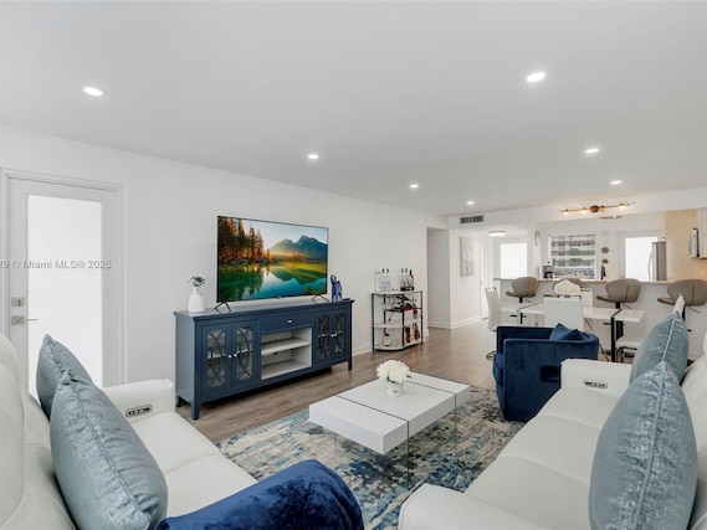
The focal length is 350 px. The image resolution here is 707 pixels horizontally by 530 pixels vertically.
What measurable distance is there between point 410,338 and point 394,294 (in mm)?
818

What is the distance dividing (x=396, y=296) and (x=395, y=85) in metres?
4.21

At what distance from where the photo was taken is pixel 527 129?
2805mm

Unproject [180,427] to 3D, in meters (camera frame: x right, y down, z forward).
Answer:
(-0.91, 0.86, 1.85)

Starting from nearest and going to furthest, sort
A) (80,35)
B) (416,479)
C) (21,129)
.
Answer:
(80,35) → (416,479) → (21,129)

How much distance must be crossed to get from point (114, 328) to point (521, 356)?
3.53 m

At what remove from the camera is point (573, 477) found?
4.65 feet

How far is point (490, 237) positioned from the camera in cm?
967

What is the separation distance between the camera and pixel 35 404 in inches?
53.4

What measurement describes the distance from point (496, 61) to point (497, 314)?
4047mm

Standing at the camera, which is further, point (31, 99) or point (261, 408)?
point (261, 408)

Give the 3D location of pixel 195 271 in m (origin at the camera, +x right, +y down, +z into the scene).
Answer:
(-1.63, 0.07, 3.63)

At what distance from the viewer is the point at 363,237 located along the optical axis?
18.0ft

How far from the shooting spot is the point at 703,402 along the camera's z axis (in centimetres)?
136

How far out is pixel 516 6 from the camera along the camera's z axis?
1.50 m

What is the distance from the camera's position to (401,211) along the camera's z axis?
6.27 m

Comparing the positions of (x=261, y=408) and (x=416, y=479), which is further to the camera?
(x=261, y=408)

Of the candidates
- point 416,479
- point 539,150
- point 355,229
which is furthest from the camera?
point 355,229

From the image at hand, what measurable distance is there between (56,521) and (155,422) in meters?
1.27

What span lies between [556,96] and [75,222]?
380 centimetres

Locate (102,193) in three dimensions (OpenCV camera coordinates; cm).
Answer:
(-224, -64, 313)

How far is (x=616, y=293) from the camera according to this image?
534 centimetres

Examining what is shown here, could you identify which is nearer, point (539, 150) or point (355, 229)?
point (539, 150)
